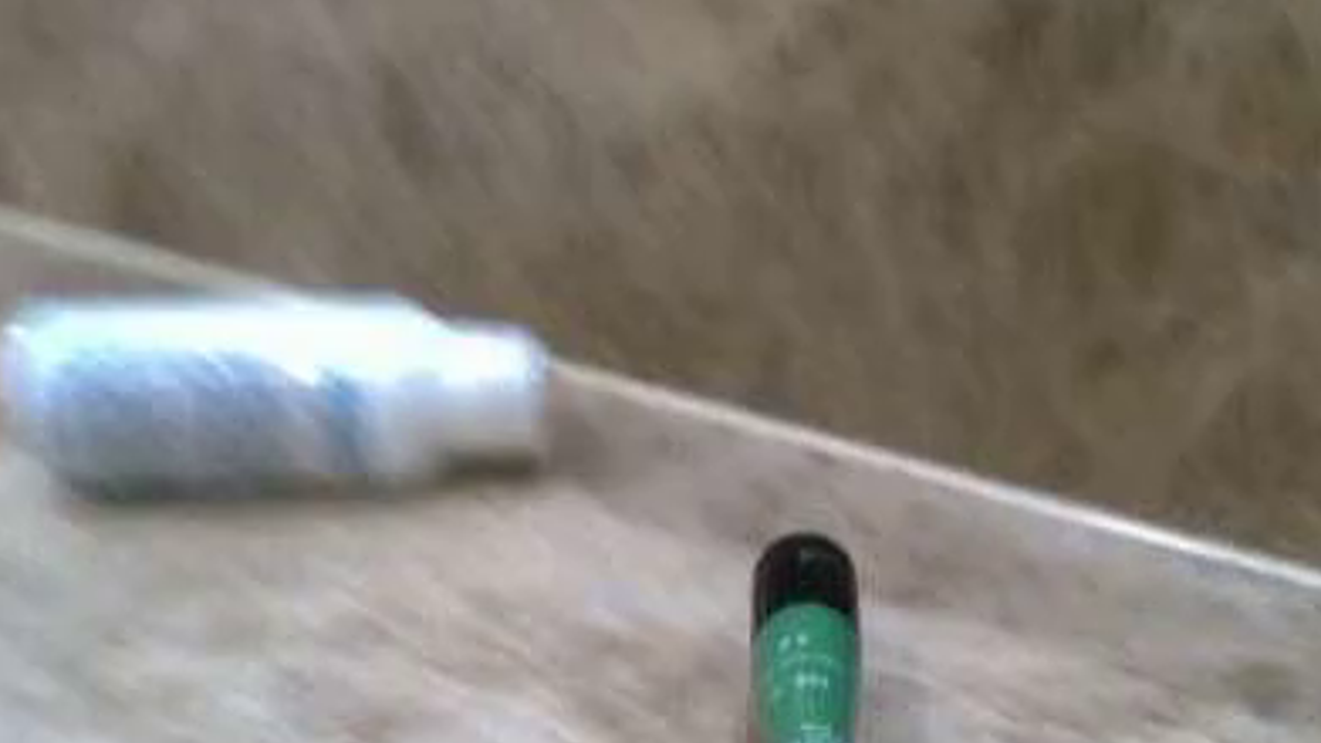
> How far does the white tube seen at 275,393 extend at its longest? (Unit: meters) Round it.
0.14 meters
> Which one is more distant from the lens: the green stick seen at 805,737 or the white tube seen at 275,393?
the white tube
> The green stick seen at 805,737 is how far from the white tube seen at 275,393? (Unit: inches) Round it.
7 inches
